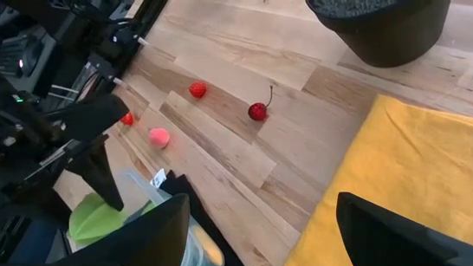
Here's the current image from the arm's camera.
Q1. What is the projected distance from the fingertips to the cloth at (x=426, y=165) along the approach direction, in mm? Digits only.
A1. 116

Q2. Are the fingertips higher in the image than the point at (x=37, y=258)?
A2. yes

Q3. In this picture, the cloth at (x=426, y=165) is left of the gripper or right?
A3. right

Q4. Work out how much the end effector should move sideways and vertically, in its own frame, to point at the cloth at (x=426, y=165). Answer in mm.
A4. right 141; down 32

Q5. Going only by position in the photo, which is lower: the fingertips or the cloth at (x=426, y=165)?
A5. the fingertips

